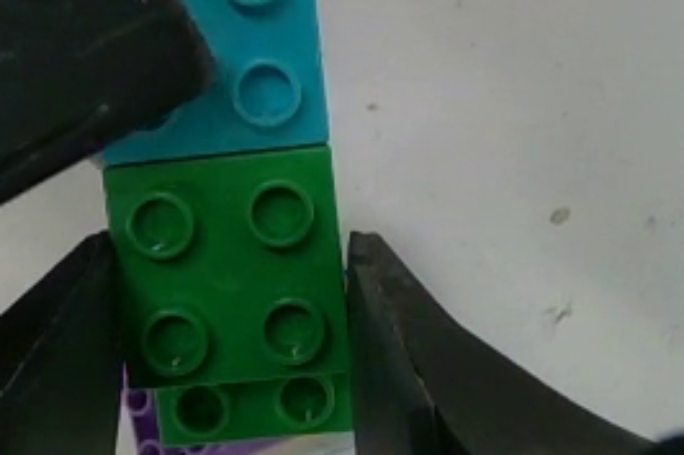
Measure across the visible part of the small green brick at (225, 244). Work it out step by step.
True size ≈ 3.1 cm
Endpoints: (217, 156), (239, 382)
Size in the image = sqrt((239 - 217)^2 + (382 - 156)^2) = 227 px
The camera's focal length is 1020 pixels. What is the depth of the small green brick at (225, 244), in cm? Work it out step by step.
Depth = focal length * true size / size in the image = 1020 * 3.1 / 227 = 13.9 cm
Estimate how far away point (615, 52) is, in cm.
28.3
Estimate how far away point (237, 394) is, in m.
0.143
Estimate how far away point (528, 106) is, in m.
0.294
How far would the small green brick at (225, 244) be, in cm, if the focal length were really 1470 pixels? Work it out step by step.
Depth = focal length * true size / size in the image = 1470 * 3.1 / 227 = 20.1 cm
